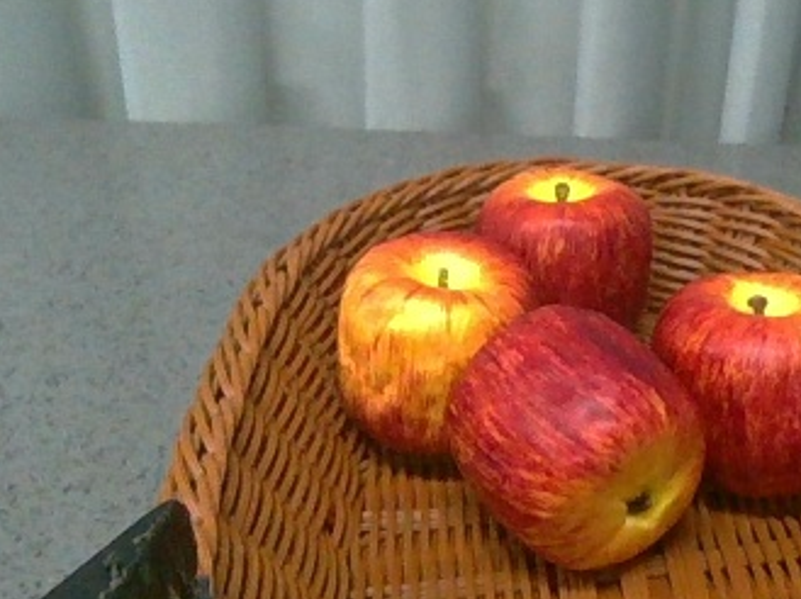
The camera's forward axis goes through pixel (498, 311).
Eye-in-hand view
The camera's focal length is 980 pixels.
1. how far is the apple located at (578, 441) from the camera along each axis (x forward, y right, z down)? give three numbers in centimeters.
(25.3, 2.0, 3.4)
